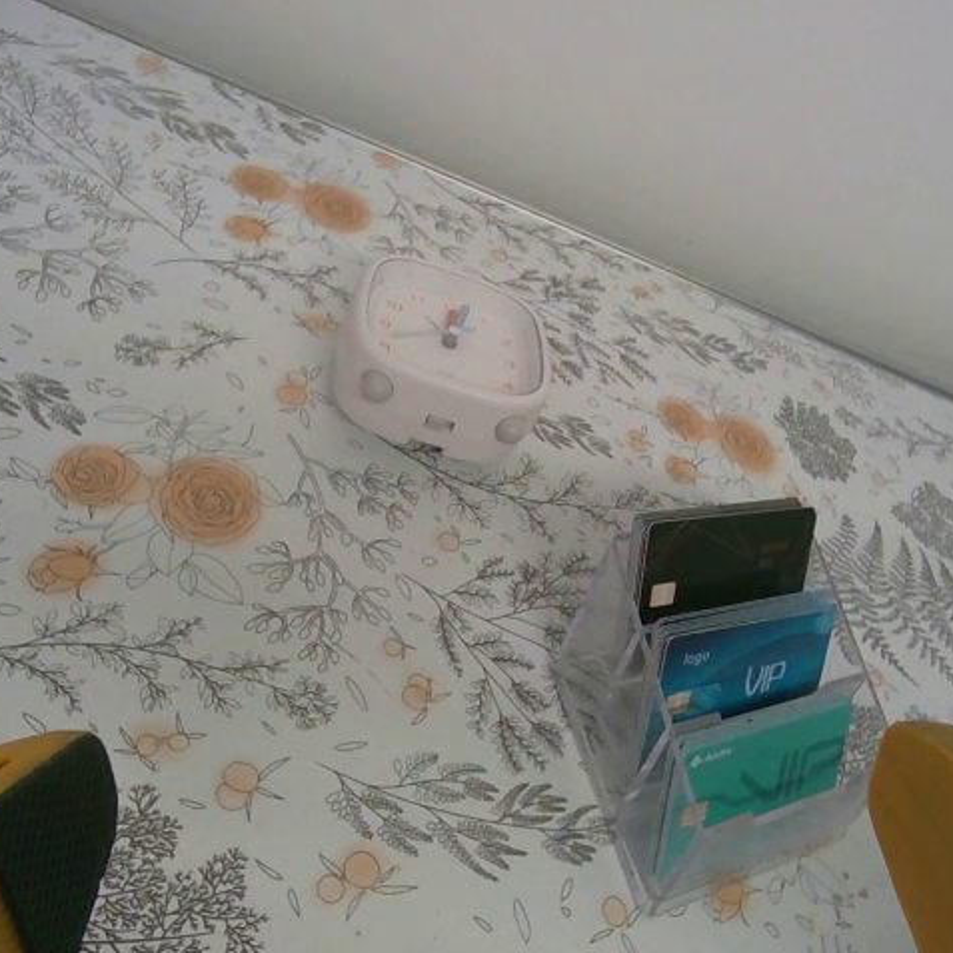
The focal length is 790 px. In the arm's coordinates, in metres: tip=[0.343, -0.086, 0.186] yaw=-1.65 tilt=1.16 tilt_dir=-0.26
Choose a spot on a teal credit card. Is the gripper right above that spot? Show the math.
Teal credit card: pixel (772, 758)
Spot straight below the gripper: below the picture
Gap right in the picture ≈ 0.166 m
Gap up in the picture ≈ 0.067 m
Picture right, in the arm's axes = (cos(yaw), sin(yaw)) = (cos(-1.65), sin(-1.65)) = (-0.079, -0.997)
Picture up, in the arm's axes = (-sin(yaw), cos(yaw)) = (0.997, -0.079)
Move = gap right × picture right + gap up × picture up = 0.166 × (-0.079, -0.997) + 0.067 × (0.997, -0.079) = (0.054, -0.171) m
Target = tip + move = (0.343, -0.086) + (0.054, -0.171) = (0.397, -0.257) m
Length of the move = √(0.054² + (-0.171)²) = 0.179 m
Lined up (within 0.02 m)? 0.179 ≥ 0.02, so no
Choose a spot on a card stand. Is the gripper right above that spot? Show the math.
Card stand: pixel (608, 668)
Spot straight below the gripper: below the picture
Gap right in the picture ≈ 0.105 m
Gap up in the picture ≈ 0.094 m
Picture right, in the arm's axes = (cos(yaw), sin(yaw)) = (cos(-1.65), sin(-1.65)) = (-0.079, -0.997)
Picture up, in the arm's axes = (-sin(yaw), cos(yaw)) = (0.997, -0.079)
Move = gap right × picture right + gap up × picture up = 0.105 × (-0.079, -0.997) + 0.094 × (0.997, -0.079) = (0.085, -0.112) m
Target = tip + move = (0.343, -0.086) + (0.085, -0.112) = (0.428, -0.198) m
Length of the move = √(0.085² + (-0.112)²) = 0.141 m
Lined up (within 0.02 m)? 0.141 ≥ 0.02, so no
